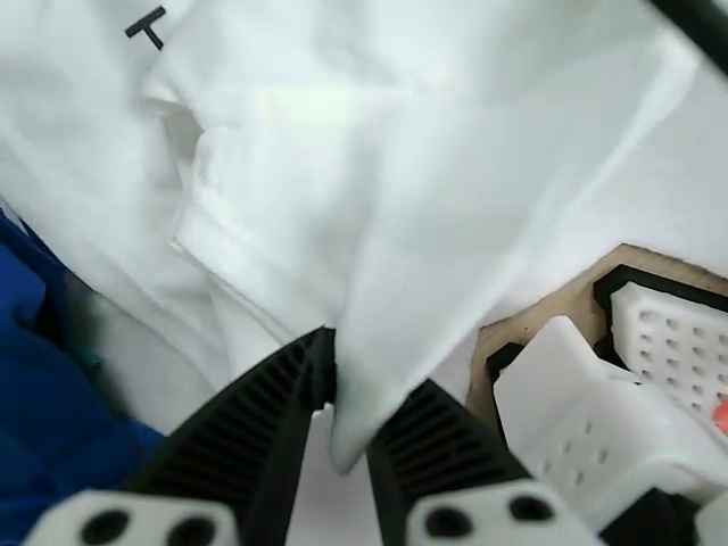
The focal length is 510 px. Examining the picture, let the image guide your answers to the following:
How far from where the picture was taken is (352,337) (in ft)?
0.454

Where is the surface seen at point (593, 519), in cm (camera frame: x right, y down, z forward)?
(5.6, 6.1, 12.7)

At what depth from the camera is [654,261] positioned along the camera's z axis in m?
0.205

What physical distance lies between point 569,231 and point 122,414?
22.2cm

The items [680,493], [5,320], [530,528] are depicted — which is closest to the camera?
[530,528]

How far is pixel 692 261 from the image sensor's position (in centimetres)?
20.3

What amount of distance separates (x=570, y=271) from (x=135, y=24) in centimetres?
18.6

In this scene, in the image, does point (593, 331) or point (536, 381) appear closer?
point (536, 381)

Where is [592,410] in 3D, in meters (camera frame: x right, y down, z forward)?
(0.063, 0.038, 0.143)

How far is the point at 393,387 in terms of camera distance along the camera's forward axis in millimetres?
115

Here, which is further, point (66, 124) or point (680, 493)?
point (66, 124)

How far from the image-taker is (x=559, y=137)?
0.153 m

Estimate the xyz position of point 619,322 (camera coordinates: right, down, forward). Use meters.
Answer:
(0.101, 0.020, 0.205)

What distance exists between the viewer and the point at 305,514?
269 mm

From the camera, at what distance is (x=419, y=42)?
15.7cm

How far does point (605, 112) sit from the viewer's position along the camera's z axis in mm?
149

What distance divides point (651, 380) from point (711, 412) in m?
0.031

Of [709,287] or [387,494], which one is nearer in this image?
[387,494]

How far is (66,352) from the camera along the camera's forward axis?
0.219 m

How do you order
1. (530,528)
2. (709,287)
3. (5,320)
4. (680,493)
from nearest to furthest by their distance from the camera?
(530,528) → (680,493) → (5,320) → (709,287)

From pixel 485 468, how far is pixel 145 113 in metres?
0.175

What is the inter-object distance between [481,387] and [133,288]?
0.527 feet

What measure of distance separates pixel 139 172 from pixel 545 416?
0.569 feet
